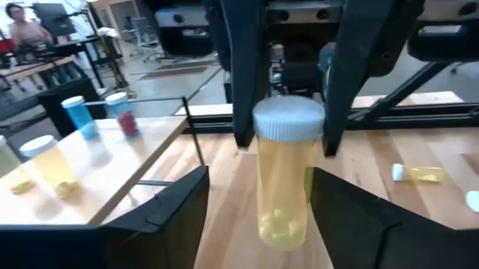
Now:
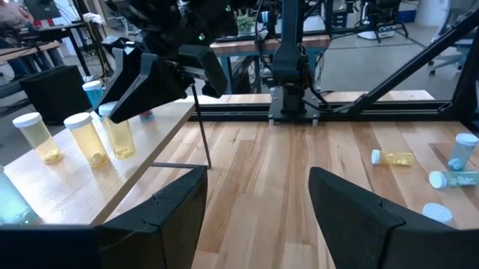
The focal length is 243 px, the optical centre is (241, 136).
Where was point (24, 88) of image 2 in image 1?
[41, 102]
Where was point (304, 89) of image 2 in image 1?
[312, 94]
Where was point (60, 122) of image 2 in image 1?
hidden
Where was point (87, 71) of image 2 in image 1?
[101, 83]
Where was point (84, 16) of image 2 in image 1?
[98, 30]
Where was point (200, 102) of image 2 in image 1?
[202, 113]
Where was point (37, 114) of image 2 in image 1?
[0, 138]
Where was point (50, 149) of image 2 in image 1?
[18, 178]
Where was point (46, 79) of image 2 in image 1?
[62, 93]
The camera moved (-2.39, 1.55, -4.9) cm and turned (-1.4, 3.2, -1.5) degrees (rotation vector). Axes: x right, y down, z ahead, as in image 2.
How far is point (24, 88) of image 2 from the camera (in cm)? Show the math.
Match in image 1: (41, 102)
Lens distortion: small
Without the rotation = (41, 102) rotated by (1.4, -3.2, 1.5) degrees = (17, 88)
Shift in x = 17 - 24 = -7 px, too small to triangulate
Depth by eye ≈ 254.3 cm
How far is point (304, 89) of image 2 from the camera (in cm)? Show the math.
Match in image 1: (312, 94)
Lens distortion: small
Without the rotation = (312, 94) rotated by (1.4, -3.2, 1.5) degrees = (299, 90)
Shift in x = 299 - 304 = -5 px, too small to triangulate
Depth by eye ≈ 57.9 cm
